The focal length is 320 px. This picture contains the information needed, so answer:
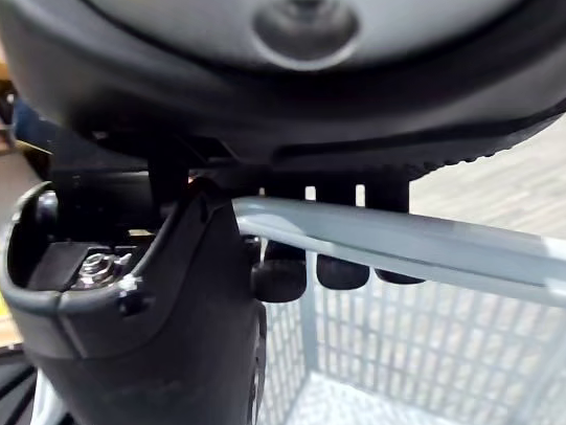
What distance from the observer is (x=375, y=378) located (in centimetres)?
30.4

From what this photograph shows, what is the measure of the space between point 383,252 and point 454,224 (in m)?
0.02

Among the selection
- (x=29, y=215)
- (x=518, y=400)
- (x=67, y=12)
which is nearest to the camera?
(x=67, y=12)

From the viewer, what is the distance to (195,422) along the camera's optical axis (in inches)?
2.96

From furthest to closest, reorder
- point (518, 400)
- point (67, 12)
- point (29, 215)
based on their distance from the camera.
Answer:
point (518, 400) → point (29, 215) → point (67, 12)

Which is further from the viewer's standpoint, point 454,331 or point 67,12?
point 454,331

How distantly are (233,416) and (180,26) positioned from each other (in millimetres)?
96

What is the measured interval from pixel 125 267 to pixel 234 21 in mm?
47

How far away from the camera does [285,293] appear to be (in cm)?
10.6

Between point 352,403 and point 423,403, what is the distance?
0.07 meters

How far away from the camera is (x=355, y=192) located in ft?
0.32

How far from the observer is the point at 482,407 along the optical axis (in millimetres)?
264

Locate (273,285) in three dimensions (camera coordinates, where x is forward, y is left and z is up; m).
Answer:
(0.104, 0.003, -0.024)

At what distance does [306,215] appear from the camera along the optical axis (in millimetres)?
91

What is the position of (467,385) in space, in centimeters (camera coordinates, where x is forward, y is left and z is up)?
(26.3, -15.5, -14.6)

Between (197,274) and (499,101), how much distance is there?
66 millimetres

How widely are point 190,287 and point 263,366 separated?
0.247 ft

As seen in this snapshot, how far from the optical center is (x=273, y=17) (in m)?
0.04

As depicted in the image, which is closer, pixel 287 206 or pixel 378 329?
pixel 287 206

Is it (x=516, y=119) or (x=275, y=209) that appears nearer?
(x=516, y=119)

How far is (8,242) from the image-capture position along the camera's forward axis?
0.06 metres

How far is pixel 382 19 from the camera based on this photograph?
4.4cm

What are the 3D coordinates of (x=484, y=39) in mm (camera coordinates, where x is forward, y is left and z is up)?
(47, -30, 25)
